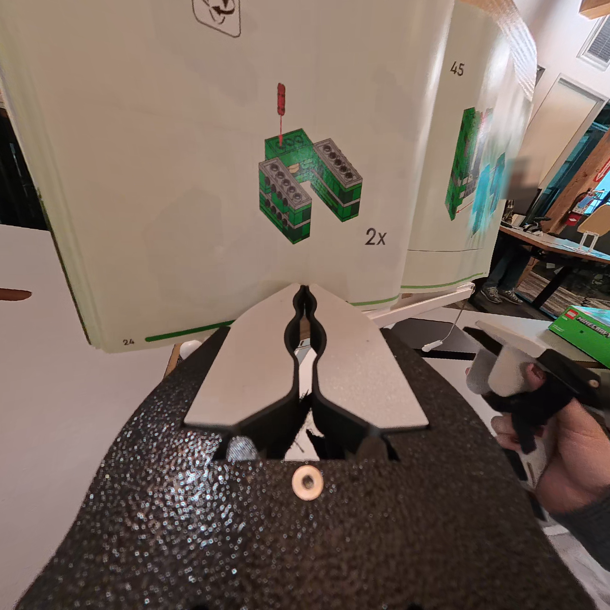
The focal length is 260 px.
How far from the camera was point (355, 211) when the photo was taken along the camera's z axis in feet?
0.468

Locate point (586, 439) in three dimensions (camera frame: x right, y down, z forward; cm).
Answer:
(23.0, 11.0, 20.9)

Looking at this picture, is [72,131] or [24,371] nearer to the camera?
[72,131]

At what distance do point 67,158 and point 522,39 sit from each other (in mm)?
324

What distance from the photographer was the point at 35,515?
14.1 centimetres

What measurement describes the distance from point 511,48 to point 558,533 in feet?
1.403

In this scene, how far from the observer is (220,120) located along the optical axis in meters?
0.096

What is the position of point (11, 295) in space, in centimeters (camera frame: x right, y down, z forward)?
(-30.4, -1.0, 26.5)

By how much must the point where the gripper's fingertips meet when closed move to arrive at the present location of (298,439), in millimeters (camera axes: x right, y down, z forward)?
(-7, 143, 111)

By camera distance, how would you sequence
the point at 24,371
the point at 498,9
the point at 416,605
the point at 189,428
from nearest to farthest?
the point at 416,605
the point at 189,428
the point at 498,9
the point at 24,371

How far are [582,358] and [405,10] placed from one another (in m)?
0.793

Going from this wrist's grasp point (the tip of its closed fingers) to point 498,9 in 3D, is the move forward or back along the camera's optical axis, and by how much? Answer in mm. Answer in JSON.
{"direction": "forward", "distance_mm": 30}

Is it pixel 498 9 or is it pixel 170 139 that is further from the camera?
pixel 498 9

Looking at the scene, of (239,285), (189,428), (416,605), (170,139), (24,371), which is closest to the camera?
(416,605)

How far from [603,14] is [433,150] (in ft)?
17.217

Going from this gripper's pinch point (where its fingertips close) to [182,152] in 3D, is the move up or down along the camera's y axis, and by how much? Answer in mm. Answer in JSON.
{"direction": "up", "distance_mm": 47}

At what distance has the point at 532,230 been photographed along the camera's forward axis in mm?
2455

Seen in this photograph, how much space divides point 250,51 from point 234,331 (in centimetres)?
10.4

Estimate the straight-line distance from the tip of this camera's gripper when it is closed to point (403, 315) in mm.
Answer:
93

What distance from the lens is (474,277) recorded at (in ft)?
0.943

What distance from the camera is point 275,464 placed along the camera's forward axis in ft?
0.171

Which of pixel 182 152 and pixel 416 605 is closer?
pixel 416 605

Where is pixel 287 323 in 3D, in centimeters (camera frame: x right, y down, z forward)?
(-0.7, 0.7, 9.8)

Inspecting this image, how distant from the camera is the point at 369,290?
0.164 meters

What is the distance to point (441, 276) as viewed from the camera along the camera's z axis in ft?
0.722

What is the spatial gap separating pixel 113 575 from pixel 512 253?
3.349 meters

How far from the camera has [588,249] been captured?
7.617ft
